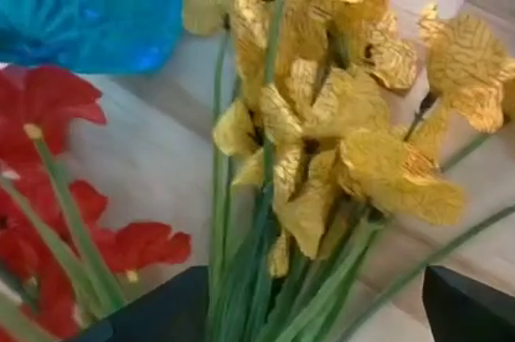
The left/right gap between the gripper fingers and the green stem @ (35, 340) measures 8.5 centimetres left.
